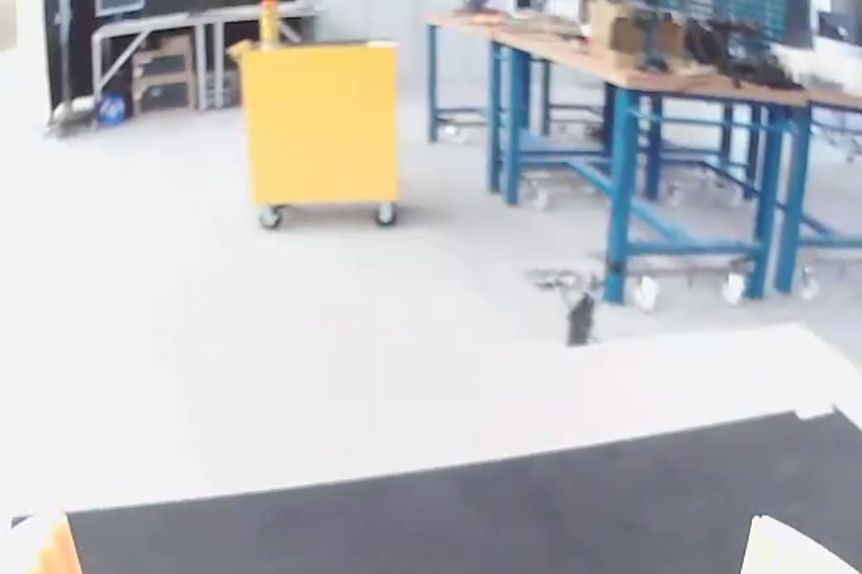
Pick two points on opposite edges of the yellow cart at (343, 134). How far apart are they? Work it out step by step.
Physical size ≈ 69.5 cm
Endpoints: (248, 137), (397, 133)
Apparent size = √((397 − 248)² + (137 − 133)²) = 149 px
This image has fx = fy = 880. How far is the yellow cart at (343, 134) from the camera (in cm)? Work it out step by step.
Depth = focal length × physical size ÷ apparent size = 880 × 69.5 ÷ 149 = 410.5 cm
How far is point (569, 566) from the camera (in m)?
0.766
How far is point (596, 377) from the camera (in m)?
1.117
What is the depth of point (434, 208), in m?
4.407
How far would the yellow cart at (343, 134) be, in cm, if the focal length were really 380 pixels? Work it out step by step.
Depth = focal length × physical size ÷ apparent size = 380 × 69.5 ÷ 149 = 177.2 cm
